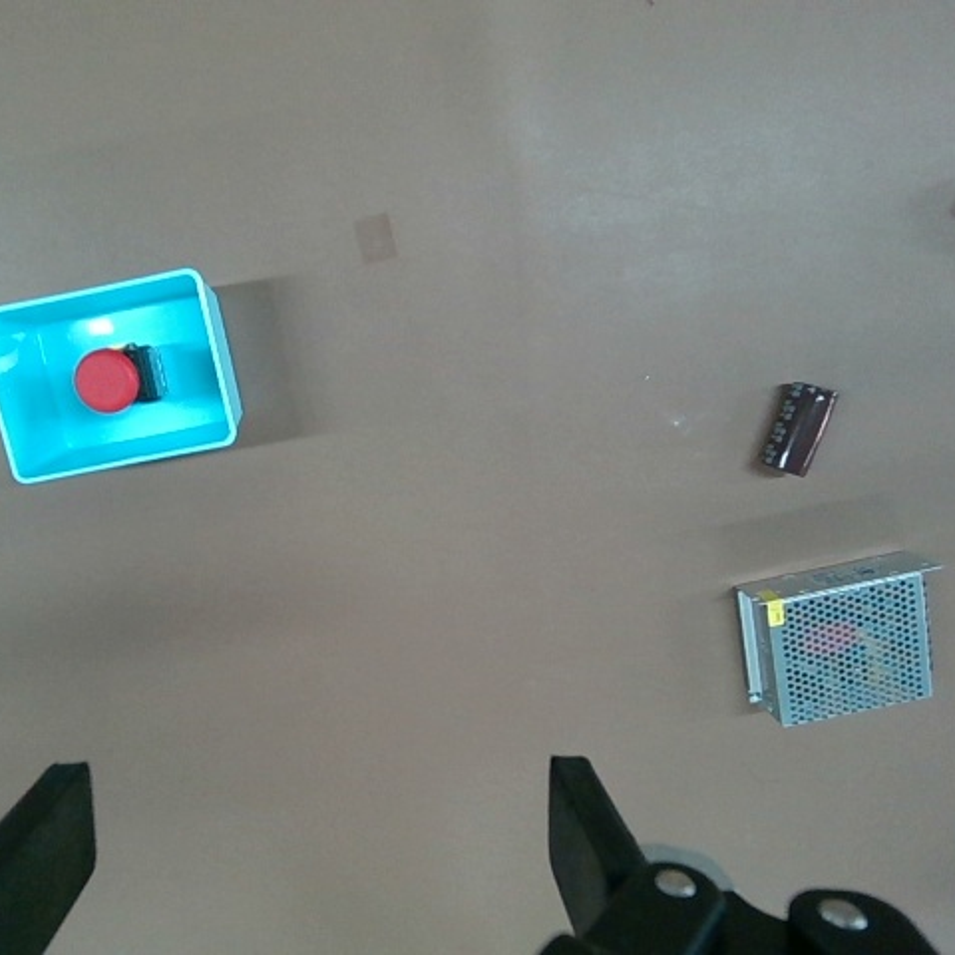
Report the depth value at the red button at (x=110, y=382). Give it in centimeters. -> 46.2 centimeters, roughly.
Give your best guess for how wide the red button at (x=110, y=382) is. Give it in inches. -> I'd estimate 1.5 inches.
